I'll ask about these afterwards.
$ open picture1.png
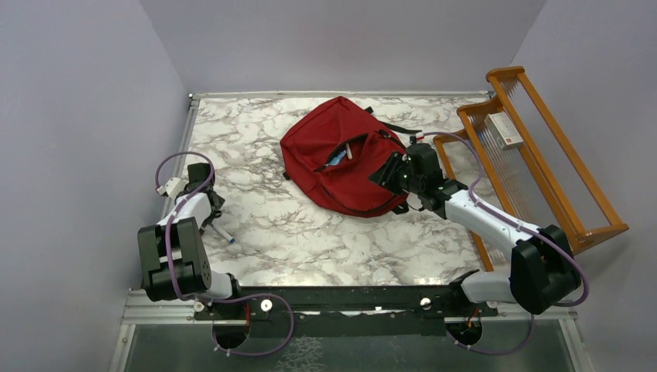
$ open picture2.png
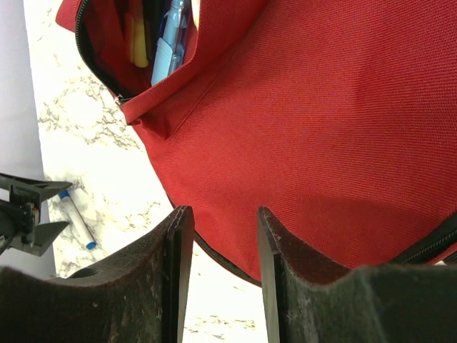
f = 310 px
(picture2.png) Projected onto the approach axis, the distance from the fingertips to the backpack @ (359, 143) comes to 1.6 in.
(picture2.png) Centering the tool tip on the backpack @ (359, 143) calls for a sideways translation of 2.9 in to the right.
